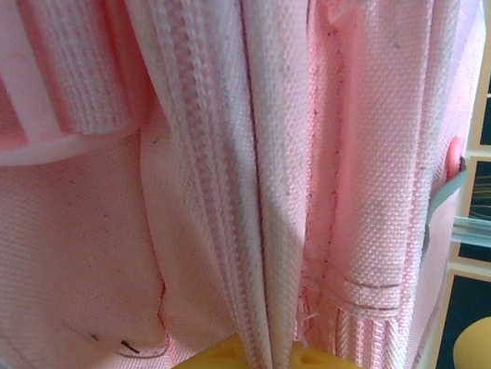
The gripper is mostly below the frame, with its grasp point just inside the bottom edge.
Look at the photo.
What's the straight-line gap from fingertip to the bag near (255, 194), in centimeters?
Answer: approx. 5.0 centimeters
